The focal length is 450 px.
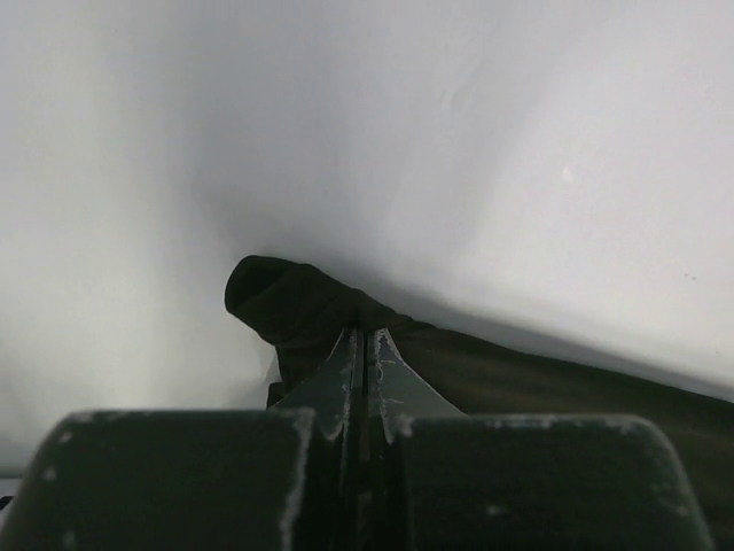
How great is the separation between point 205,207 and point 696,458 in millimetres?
222

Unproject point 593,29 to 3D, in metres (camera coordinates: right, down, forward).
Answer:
(0.057, -0.064, 0.114)

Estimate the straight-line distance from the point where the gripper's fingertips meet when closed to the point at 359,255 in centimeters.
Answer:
2.6

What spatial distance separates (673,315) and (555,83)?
0.329 feet

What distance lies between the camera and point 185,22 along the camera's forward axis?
0.369 feet

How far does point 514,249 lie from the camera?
147mm

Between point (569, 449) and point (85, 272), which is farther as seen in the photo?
point (85, 272)

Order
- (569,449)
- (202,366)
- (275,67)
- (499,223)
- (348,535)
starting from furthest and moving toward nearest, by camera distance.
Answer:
(202,366) → (499,223) → (275,67) → (348,535) → (569,449)

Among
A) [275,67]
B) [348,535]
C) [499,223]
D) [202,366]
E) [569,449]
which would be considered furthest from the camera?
[202,366]

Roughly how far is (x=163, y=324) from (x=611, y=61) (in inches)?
6.50

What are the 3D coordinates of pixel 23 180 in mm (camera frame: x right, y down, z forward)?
(-105, -30, 134)

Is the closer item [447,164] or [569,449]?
[569,449]

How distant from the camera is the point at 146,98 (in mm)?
122

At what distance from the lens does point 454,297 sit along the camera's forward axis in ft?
0.52

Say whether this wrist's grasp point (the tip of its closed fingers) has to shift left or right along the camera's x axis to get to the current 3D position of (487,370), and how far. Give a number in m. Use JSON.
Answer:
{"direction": "right", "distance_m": 0.045}

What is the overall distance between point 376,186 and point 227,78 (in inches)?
1.98

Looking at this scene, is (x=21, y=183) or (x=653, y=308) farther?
(x=653, y=308)

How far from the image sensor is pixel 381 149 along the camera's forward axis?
130mm

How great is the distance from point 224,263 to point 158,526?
12.7 cm

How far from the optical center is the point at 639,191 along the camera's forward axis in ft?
0.45

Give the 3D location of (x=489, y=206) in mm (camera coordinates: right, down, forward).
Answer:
(37, -23, 139)

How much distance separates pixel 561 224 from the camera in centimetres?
14.3

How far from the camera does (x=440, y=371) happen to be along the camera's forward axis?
165 millimetres

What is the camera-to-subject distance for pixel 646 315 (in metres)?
0.16

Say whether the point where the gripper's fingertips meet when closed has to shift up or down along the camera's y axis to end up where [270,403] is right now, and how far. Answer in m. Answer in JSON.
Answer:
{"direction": "down", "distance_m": 0.033}

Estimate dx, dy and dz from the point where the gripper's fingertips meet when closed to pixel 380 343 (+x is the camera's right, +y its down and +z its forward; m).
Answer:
(0.004, 0.000, -0.028)
